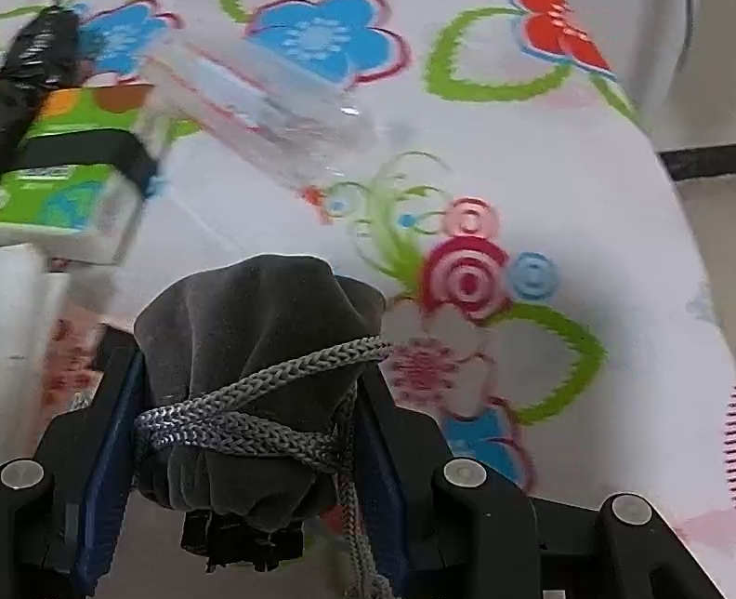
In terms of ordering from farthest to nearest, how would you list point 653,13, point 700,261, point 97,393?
point 653,13, point 700,261, point 97,393

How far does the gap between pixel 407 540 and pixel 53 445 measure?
0.056 metres

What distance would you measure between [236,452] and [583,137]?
6.77 inches

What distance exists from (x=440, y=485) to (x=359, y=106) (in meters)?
0.170

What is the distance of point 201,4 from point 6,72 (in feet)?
0.362

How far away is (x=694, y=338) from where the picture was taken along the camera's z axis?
6.33 inches

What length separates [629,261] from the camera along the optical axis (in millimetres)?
175

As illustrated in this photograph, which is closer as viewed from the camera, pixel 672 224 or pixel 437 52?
pixel 672 224

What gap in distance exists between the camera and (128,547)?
14.2cm

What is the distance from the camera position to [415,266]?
0.181 meters

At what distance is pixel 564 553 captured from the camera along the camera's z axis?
0.075 m

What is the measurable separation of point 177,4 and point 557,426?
0.275 meters

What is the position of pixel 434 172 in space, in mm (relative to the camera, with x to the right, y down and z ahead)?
(24, -44, 198)

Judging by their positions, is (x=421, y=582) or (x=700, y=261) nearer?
(x=421, y=582)

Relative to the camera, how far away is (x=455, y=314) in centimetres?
17.2

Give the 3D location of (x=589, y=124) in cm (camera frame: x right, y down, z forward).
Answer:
(8.8, -6.3, 20.3)

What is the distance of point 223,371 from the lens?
0.309 ft

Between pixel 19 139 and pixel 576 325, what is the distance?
222 millimetres

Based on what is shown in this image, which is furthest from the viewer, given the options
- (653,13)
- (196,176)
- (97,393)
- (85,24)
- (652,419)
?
(653,13)

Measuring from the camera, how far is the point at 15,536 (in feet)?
0.202

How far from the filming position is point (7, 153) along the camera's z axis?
7.65 inches

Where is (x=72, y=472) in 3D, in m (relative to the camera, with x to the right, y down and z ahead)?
(-0.042, 0.027, 0.075)

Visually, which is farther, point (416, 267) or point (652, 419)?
point (416, 267)
